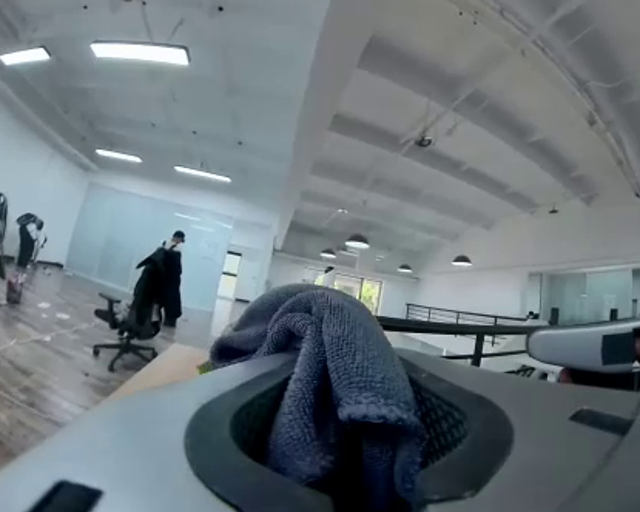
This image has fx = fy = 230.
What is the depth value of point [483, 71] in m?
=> Estimated at 1.67 metres.
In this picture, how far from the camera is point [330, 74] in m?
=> I'd say 0.98 metres.
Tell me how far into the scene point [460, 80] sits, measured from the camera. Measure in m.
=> Point [460, 80] sits about 1.92 metres away.
